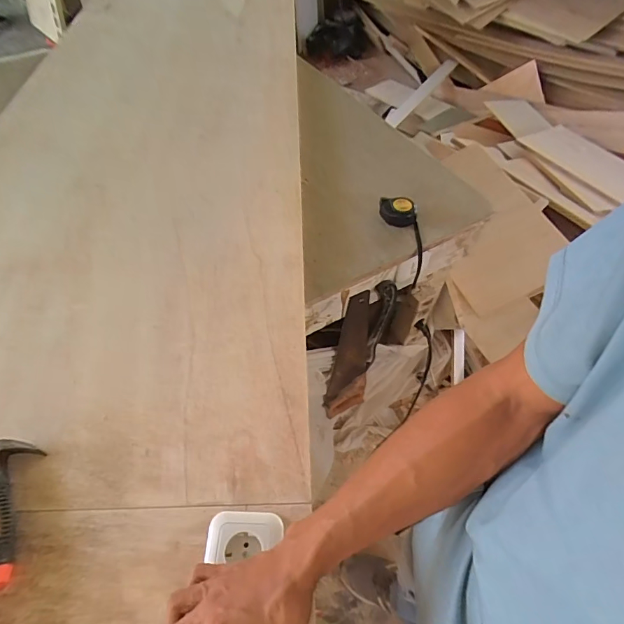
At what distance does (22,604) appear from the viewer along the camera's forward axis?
0.422 meters

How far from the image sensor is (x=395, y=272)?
81.0 cm

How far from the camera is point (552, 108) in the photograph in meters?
1.732

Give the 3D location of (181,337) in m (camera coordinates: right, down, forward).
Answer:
(-0.190, 0.037, 0.608)

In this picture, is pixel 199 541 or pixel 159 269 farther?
pixel 159 269

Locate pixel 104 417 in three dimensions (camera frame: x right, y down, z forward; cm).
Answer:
(-26.7, 13.5, 53.9)

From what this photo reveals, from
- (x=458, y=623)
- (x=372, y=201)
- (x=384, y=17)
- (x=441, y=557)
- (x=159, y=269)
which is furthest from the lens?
(x=384, y=17)

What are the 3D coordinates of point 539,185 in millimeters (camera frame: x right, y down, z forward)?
(756, -420, 1400)

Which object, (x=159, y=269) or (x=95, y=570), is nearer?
(x=95, y=570)

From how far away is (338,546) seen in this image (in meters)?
0.371

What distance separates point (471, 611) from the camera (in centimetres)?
35.9

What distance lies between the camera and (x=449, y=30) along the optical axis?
176.1 cm

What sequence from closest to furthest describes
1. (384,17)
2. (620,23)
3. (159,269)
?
(159,269), (620,23), (384,17)

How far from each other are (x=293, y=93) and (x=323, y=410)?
855 millimetres

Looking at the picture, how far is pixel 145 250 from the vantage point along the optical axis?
727 mm

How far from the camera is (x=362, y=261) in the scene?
0.744 meters

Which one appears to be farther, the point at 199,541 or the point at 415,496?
the point at 199,541

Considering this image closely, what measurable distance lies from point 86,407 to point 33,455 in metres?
0.077

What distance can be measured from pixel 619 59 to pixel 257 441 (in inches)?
79.02

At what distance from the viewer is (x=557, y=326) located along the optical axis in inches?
12.05

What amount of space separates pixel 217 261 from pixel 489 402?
19.01 inches

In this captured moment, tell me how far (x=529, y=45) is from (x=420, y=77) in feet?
1.916

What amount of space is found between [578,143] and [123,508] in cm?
175.0
